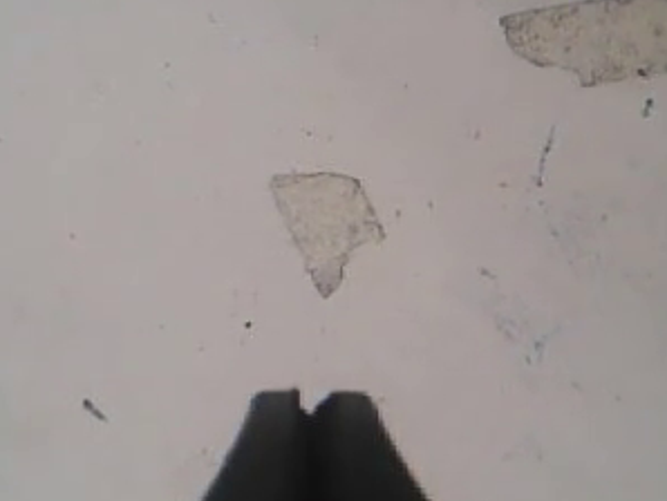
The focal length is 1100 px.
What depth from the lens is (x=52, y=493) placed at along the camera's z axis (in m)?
0.272

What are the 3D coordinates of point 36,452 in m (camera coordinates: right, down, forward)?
(-0.073, 0.050, 0.274)

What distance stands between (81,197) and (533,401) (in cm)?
12.2

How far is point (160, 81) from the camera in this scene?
279mm

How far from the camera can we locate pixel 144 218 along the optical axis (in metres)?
0.275

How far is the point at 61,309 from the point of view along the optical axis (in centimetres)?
27.7

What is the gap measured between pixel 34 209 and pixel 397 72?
0.099m

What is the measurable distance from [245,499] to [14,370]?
0.199 meters

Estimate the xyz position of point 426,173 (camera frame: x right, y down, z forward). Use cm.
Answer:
(2.2, -1.8, 26.2)

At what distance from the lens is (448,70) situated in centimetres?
26.4

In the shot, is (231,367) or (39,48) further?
(39,48)

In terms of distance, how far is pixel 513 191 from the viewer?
0.258 meters

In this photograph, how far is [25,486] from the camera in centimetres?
27.3

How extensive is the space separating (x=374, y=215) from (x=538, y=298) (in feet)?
0.139

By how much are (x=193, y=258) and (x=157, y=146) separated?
3.1 cm

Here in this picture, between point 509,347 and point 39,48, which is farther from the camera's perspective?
point 39,48

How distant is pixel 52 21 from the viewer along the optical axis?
0.942 ft

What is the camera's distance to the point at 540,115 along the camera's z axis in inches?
10.17

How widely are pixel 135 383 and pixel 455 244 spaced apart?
8.5 centimetres

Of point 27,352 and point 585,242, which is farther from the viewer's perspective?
point 27,352

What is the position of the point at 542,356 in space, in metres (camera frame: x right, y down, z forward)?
(0.047, 0.024, 0.252)
